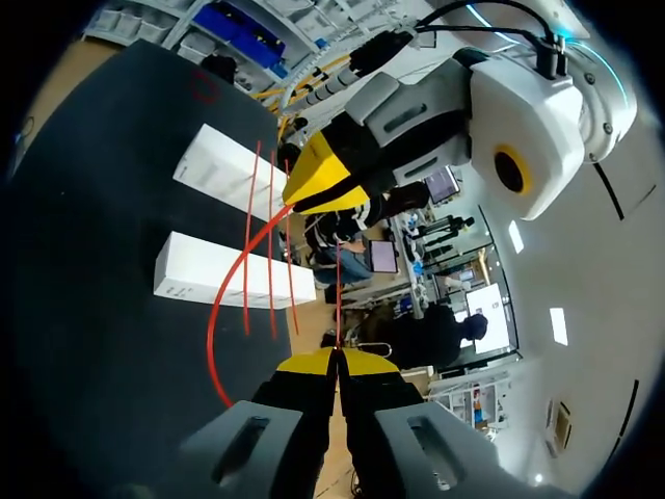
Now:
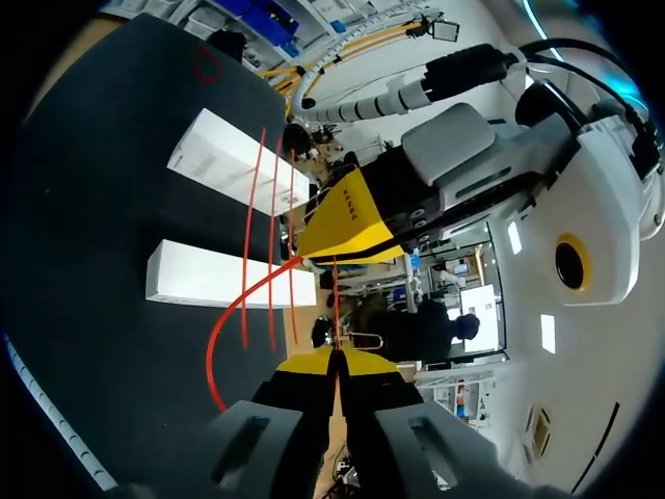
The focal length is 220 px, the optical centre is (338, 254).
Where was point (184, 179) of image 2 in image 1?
[188, 189]
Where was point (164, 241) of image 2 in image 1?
[173, 233]
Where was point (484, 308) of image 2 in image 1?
[491, 307]
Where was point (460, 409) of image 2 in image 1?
[478, 413]
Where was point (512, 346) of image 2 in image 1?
[525, 345]
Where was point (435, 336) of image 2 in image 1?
[443, 338]
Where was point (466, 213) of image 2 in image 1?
[412, 156]
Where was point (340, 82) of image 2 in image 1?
[330, 101]
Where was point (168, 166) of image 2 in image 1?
[174, 177]
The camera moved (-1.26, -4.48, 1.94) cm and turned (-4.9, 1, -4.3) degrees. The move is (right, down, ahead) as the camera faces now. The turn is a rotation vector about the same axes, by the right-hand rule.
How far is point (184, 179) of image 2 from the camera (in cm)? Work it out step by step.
In image 1: (188, 189)
Lens distortion: too large to triangulate
Depth by eye: about 30.8 cm
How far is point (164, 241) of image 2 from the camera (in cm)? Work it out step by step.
In image 1: (173, 233)
Lens distortion: too large to triangulate
Depth by eye: about 18.5 cm
